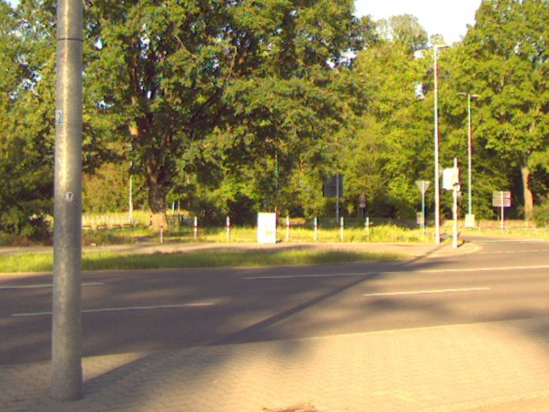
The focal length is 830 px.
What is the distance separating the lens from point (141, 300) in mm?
10998

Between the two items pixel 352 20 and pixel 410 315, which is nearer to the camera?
pixel 410 315

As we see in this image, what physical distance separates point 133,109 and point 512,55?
51.3 meters

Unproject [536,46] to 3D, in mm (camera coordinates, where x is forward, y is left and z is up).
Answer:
(78406, -23007, 13732)

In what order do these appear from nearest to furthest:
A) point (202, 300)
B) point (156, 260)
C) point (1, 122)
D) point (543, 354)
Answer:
1. point (543, 354)
2. point (202, 300)
3. point (156, 260)
4. point (1, 122)

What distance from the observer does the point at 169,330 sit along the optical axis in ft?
28.4

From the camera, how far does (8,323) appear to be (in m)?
8.65

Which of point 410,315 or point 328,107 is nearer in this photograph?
point 410,315

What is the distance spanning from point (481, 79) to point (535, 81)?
4.79m

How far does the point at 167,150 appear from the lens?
42421mm

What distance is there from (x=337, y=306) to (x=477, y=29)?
73.5 m

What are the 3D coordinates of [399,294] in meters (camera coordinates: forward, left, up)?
(12.83, -1.81, -1.27)

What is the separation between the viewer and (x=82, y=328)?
8.51 metres

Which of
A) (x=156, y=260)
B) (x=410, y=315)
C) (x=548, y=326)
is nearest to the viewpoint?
(x=548, y=326)

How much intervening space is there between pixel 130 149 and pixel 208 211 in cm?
1212

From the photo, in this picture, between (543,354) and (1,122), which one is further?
(1,122)

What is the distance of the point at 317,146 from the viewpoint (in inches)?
1584

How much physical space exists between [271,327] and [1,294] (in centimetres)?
433

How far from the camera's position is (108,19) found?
43.9 metres

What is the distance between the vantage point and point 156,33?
38.6m

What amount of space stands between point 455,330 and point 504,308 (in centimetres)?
304

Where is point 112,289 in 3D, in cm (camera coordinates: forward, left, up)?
(1252, 248, -123)

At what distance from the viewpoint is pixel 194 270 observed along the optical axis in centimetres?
1653
